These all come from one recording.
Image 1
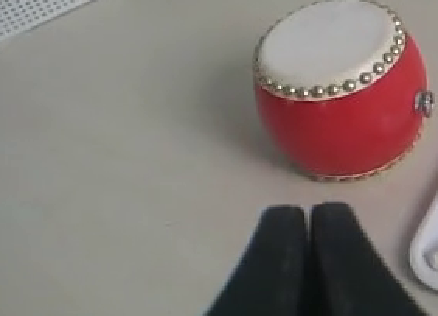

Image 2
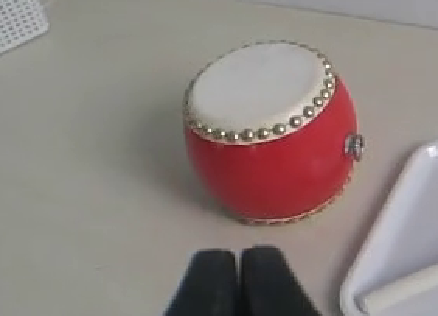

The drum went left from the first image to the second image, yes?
yes

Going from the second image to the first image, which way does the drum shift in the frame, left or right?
right

